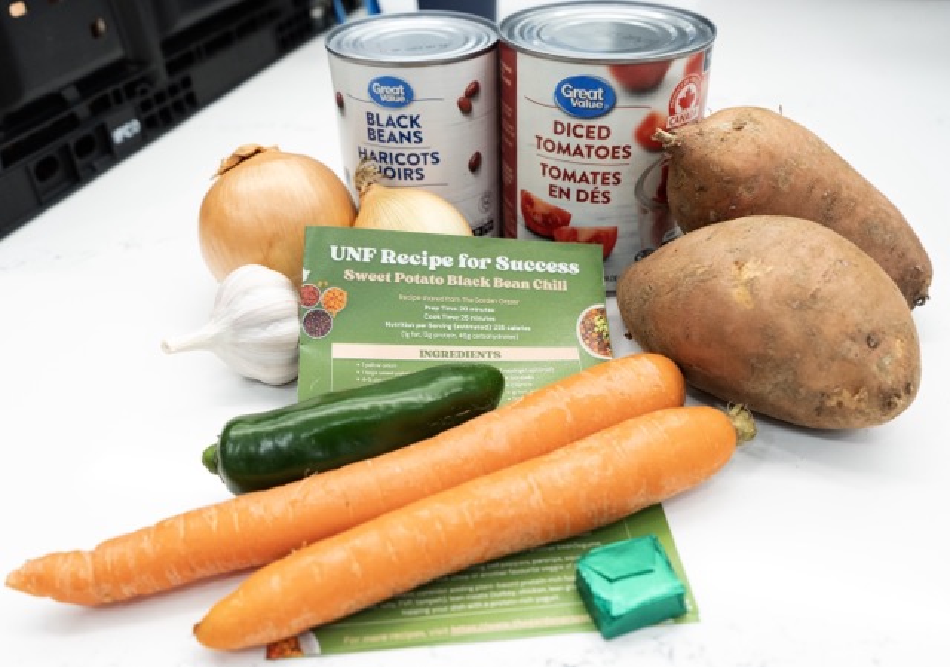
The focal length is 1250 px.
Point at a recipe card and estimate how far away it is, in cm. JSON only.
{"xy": [460, 323], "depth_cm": 54.5}
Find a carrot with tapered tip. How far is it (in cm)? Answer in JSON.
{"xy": [475, 526], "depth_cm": 45.8}
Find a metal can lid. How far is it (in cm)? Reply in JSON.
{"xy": [413, 39], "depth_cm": 60.7}
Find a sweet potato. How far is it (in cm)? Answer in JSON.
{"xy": [780, 323], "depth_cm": 49.4}
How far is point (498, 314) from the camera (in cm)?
54.9
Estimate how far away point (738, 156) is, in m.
0.537
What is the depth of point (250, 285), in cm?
54.1
